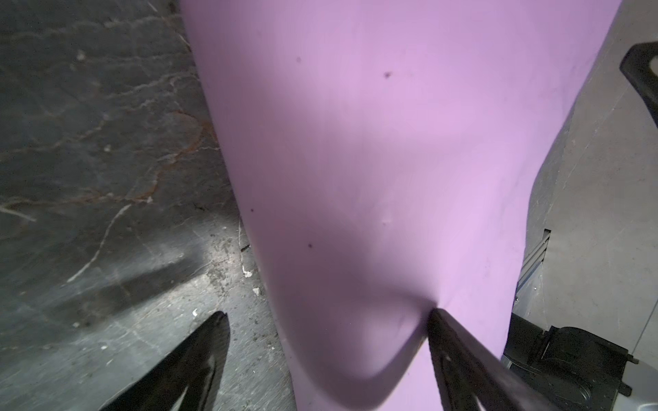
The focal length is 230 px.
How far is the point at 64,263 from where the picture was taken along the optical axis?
8.3 centimetres

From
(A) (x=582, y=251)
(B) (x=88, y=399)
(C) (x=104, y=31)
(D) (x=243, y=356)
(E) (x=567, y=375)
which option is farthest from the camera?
(A) (x=582, y=251)

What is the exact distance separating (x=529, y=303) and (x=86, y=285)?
842 millimetres

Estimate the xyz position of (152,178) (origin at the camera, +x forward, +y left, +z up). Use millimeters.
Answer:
(92, 71, 6)

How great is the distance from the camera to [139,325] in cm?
10.1

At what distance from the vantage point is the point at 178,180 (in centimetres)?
9.7

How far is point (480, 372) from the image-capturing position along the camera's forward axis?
0.211 feet

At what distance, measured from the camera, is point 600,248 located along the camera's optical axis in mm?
510

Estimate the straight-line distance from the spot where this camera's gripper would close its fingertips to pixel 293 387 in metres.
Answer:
0.109

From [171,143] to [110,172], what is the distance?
2.2cm

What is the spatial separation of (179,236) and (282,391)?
0.130 metres

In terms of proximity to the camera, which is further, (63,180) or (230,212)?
(230,212)

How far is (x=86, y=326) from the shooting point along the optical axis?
0.091m

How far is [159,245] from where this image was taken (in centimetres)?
9.9

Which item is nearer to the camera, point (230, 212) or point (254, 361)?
point (230, 212)

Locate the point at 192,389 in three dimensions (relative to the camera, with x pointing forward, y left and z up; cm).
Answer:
(7.8, 4.6, -6.2)

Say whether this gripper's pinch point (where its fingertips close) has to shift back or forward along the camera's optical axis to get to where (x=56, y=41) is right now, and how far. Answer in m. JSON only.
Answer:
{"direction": "back", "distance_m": 0.023}

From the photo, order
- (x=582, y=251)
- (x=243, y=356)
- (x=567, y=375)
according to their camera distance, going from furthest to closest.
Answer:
(x=582, y=251)
(x=567, y=375)
(x=243, y=356)

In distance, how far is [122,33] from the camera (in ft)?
0.258

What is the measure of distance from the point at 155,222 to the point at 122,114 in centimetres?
4.0

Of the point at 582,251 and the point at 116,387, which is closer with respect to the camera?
the point at 116,387

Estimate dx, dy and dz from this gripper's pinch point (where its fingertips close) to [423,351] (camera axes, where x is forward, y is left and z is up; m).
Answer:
(0.014, -0.045, -0.018)

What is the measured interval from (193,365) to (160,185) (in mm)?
64

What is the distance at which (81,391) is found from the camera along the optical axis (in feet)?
0.310

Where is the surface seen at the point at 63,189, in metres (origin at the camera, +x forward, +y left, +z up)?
(0.079, 0.091, 0.001)

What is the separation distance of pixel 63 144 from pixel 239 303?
9.6 cm

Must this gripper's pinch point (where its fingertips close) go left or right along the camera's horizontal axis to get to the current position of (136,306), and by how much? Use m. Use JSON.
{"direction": "left", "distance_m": 0.082}
